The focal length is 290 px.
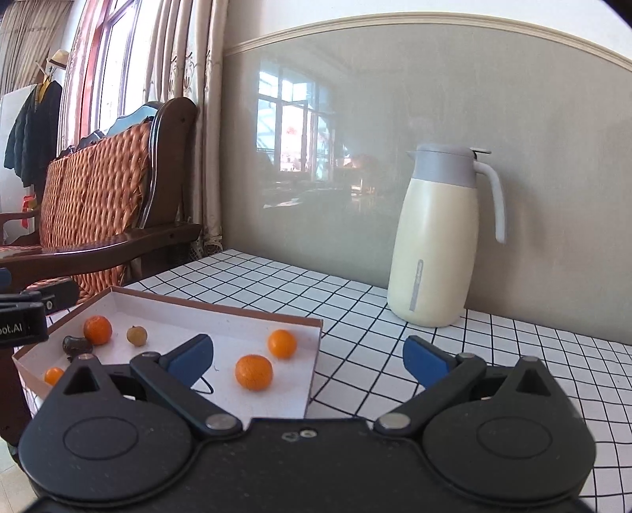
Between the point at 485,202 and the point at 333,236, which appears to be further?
the point at 333,236

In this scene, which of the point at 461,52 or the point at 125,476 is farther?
the point at 461,52

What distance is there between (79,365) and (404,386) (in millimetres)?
318

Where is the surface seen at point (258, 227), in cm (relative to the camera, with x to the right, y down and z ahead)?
(-13.0, -10.6, 73.4)

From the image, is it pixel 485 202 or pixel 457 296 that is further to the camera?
pixel 485 202

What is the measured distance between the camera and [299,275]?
1.986 ft

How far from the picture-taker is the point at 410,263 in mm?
416

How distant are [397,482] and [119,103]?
176.4 centimetres

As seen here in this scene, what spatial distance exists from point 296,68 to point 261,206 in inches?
13.80

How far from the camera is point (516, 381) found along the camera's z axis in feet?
0.216

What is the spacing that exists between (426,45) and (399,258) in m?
0.425

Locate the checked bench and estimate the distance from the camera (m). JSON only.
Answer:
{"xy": [356, 316], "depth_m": 0.459}

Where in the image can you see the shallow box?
(312,355)

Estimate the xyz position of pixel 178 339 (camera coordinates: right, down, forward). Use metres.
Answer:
(-0.175, 0.093, 0.357)

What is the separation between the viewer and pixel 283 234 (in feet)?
2.295

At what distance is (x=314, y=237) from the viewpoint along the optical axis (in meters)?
0.658

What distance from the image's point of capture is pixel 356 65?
0.497m

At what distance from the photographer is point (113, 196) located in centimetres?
68.5

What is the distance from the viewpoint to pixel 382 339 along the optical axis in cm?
40.0
